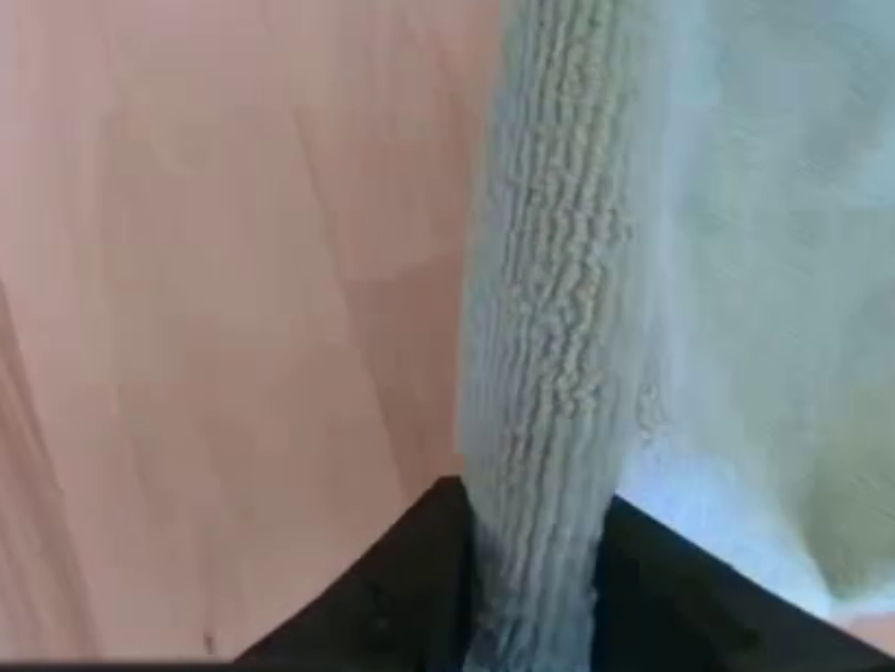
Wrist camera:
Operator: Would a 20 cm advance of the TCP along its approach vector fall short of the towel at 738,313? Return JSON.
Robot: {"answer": false}
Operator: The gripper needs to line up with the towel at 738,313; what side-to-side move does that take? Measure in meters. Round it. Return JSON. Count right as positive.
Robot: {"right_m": 0.06}
